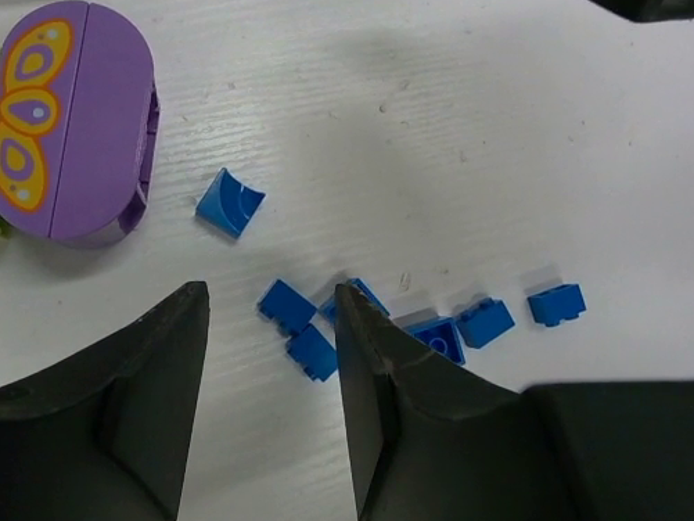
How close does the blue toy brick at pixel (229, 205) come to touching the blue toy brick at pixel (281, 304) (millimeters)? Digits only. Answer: 18
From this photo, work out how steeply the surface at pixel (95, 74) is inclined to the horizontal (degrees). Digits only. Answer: 1
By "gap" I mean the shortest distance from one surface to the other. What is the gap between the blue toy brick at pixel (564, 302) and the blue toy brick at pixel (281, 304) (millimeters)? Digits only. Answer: 77
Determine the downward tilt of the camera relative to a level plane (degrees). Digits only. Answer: 74
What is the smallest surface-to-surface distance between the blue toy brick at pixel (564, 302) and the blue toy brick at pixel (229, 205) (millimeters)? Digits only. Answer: 98
